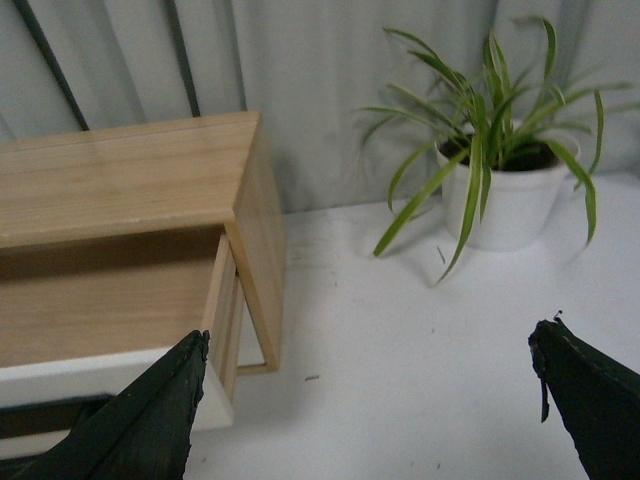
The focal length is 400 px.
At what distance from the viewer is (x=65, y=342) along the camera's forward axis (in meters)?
0.333

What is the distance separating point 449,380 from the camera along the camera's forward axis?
41.0 cm

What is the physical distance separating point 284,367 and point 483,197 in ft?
0.962

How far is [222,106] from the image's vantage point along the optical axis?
56.5 cm

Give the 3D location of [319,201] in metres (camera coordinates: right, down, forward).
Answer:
(-0.001, -0.076, 0.695)

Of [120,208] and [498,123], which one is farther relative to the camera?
[498,123]

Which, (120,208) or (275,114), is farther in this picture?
(275,114)

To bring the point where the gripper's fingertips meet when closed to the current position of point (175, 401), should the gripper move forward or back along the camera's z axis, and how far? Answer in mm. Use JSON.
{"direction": "back", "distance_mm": 17}

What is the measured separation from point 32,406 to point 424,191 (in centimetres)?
43.5

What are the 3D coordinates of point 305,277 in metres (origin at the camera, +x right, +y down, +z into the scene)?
(-0.021, 0.046, 0.565)

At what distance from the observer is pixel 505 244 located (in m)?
0.550

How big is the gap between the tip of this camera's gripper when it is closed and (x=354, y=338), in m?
0.379

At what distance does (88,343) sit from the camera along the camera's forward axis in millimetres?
329

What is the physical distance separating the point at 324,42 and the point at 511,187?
1.009ft

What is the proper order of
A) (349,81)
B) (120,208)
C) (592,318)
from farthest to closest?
1. (349,81)
2. (592,318)
3. (120,208)

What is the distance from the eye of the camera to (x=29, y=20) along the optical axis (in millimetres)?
497

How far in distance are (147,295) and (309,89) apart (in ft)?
1.197

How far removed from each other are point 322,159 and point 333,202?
87mm

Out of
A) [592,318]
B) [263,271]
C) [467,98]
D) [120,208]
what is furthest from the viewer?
[467,98]

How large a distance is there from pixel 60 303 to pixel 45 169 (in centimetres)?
16.2

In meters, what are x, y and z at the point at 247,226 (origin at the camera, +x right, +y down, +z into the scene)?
(-0.064, -0.016, 0.352)

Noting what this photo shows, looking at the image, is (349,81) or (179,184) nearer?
(179,184)

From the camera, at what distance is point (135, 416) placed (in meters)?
0.070

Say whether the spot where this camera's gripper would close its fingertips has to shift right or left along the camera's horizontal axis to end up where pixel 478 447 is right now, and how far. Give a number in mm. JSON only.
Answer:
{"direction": "right", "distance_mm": 133}

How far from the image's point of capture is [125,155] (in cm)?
44.2

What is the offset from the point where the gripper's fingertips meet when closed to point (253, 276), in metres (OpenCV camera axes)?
(-0.068, 0.006, 0.258)

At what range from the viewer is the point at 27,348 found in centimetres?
33.3
